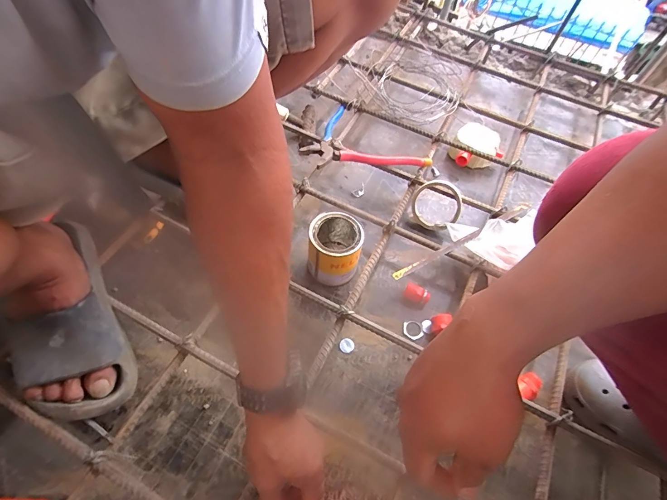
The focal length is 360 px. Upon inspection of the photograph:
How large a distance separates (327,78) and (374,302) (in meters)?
0.518

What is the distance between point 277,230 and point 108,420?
38.7 cm

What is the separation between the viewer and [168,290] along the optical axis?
1.871ft

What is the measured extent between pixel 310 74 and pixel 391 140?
1.625ft

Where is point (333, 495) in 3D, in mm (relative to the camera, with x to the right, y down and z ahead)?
(0, 306, 446)

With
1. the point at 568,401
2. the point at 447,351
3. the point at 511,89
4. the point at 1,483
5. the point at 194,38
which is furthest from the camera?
the point at 511,89

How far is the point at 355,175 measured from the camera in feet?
2.416

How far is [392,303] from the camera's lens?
0.614m

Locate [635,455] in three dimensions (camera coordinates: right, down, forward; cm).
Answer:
(37.4, 25.5, 44.4)

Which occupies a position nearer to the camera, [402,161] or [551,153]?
[402,161]

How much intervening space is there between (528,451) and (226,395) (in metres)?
0.422

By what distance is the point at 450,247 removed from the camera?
1.961 ft

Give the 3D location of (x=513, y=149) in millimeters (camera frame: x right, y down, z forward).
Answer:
(409, -228, 815)

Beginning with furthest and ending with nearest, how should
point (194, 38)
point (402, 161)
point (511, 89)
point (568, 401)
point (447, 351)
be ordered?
1. point (511, 89)
2. point (402, 161)
3. point (568, 401)
4. point (447, 351)
5. point (194, 38)

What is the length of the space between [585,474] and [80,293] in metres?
0.692

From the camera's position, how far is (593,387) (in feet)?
1.612

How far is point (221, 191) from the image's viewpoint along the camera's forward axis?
273mm

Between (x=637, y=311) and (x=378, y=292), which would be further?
(x=378, y=292)

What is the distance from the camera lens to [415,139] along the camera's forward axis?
2.730 feet

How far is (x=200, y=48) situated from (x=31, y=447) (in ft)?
1.740

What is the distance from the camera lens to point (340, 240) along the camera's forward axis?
2.037 ft

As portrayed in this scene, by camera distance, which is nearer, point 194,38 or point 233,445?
point 194,38

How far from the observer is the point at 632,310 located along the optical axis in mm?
206
